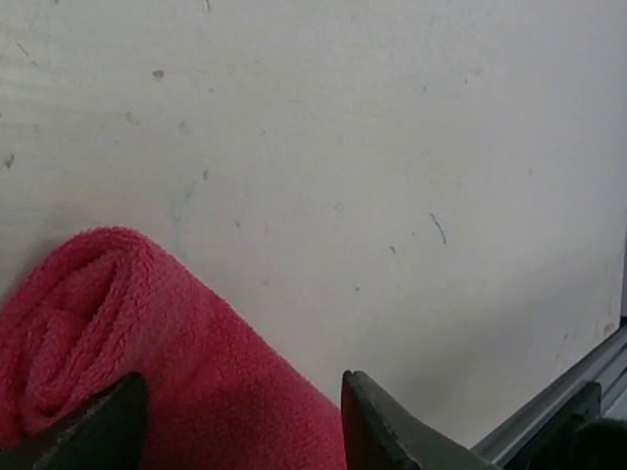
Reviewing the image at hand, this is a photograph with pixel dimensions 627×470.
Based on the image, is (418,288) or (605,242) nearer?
(418,288)

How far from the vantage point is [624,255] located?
2.159 feet

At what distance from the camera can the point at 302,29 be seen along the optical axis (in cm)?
21.7

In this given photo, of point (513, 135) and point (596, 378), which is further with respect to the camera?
point (596, 378)

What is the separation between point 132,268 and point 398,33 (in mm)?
180

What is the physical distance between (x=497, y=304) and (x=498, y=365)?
4.1 centimetres

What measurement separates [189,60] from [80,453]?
0.390 ft

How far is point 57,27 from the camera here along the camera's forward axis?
5.67 inches

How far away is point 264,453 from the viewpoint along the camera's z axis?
15.5 cm

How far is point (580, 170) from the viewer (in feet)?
1.648

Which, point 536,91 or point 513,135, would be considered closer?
point 513,135

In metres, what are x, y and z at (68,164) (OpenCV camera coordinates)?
(-0.060, -0.017, 0.147)

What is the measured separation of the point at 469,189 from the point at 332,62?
0.134 metres

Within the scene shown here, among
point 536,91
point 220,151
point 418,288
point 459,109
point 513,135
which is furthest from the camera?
point 536,91

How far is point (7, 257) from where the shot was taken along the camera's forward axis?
0.443ft

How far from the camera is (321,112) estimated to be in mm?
228

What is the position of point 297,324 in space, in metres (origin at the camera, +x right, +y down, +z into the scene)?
(-0.006, 0.033, 0.222)

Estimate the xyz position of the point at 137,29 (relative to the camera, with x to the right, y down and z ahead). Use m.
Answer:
(-0.046, -0.054, 0.162)

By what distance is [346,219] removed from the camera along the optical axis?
9.62 inches

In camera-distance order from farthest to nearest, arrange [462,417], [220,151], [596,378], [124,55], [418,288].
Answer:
[596,378], [462,417], [418,288], [220,151], [124,55]

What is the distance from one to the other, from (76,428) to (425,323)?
0.224 metres

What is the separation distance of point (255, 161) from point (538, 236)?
0.290 meters

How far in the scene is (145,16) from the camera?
16.4cm
